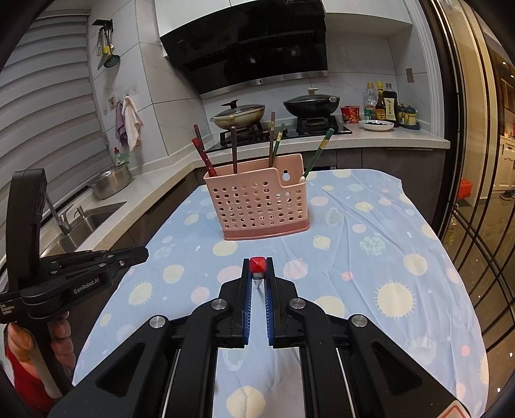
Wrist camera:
If this photo were flipped left-to-right, would the red chopstick at x=195, y=141 appear to the left or right of the green chopstick at x=331, y=131?
A. left B. right
Answer: B. right
If the robot clears objects from left to right in the image, which does it pick first, the green chopstick at x=331, y=131 or the red chopstick at x=195, y=141?
A. the green chopstick B. the red chopstick
Answer: B. the red chopstick
